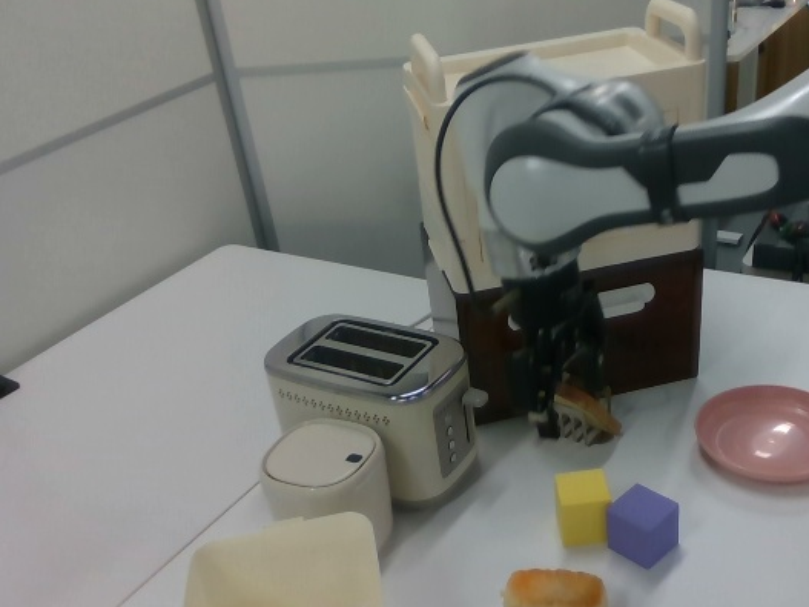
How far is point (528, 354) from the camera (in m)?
0.857
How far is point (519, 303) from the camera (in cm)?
86.6
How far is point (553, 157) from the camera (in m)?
0.674
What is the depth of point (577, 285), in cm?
87.0
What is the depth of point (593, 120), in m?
0.714
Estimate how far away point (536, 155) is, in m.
0.677
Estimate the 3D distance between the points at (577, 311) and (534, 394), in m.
0.087
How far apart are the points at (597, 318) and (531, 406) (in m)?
0.135
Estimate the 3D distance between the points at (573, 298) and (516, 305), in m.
0.053
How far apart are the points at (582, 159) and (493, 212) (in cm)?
8.6
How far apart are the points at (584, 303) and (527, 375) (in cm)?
8.9
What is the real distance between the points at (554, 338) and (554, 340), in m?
0.001
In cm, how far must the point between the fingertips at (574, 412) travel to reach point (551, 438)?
4.9
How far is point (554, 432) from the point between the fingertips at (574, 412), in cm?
5.1
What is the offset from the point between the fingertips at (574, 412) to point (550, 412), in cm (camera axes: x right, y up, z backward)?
-2.8, 0.3, 5.2
